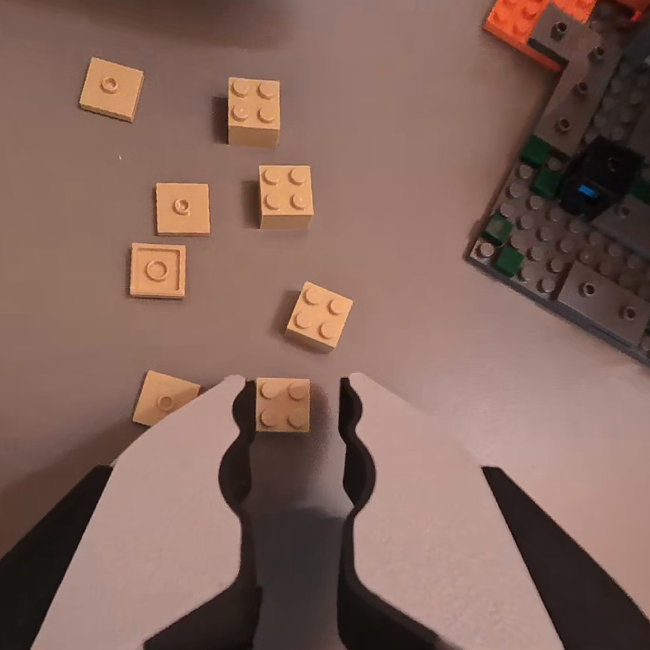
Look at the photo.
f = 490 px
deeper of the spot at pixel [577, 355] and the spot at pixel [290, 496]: spot at pixel [577, 355]
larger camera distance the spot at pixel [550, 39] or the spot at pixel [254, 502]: spot at pixel [550, 39]
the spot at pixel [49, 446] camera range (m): 0.14
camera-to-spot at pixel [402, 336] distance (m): 0.17
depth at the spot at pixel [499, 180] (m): 0.19
